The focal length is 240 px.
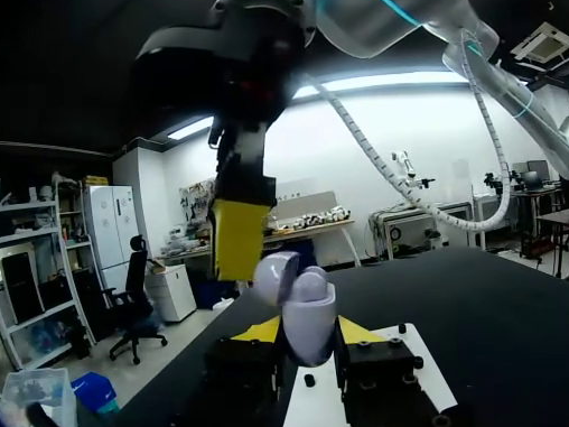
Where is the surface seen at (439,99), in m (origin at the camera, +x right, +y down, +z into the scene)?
(2.211, -1.758, 2.642)

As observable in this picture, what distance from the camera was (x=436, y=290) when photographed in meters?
0.358

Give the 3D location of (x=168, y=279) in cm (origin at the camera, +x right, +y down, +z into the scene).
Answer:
(-132.6, 71.2, 236.7)

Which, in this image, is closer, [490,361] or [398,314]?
[490,361]

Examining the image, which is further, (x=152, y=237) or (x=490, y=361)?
(x=152, y=237)

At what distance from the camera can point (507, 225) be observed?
2451 millimetres

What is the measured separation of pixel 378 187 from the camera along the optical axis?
2.904 m

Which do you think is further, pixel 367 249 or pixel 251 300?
pixel 367 249

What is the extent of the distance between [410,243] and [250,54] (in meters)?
3.163

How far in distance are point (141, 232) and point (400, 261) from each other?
3.536m

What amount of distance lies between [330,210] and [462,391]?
113.05 inches

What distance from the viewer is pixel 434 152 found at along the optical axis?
8.791 ft

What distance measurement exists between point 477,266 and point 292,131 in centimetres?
308.9

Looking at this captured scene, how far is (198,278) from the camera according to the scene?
3078mm

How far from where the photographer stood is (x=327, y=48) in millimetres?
2577

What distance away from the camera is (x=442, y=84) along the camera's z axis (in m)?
2.588

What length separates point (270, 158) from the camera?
10.685 feet
